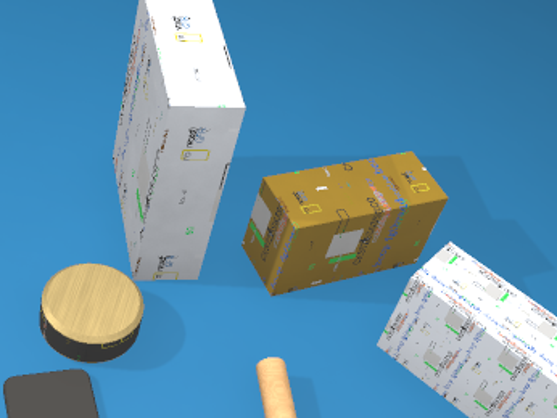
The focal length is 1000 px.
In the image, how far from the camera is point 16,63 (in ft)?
3.48

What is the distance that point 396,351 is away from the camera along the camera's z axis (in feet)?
2.93

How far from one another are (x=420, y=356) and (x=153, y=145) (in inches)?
11.59

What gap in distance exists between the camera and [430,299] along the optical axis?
839 mm

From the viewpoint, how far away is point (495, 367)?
32.62 inches

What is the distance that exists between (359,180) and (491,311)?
0.555 ft

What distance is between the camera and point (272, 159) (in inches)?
41.33

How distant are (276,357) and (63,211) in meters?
0.25

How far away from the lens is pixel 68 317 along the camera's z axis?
31.51 inches

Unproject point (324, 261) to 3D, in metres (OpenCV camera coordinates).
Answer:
(0.041, 0.047, 0.912)

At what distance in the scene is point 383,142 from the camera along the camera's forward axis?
1.11 metres

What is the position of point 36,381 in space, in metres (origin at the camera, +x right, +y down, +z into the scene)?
(-0.191, 0.137, 0.782)

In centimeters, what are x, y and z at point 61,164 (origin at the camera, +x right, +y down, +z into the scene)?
(-21.2, -4.3, 97.0)

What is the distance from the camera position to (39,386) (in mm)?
780

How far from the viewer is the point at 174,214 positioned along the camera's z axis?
2.748ft
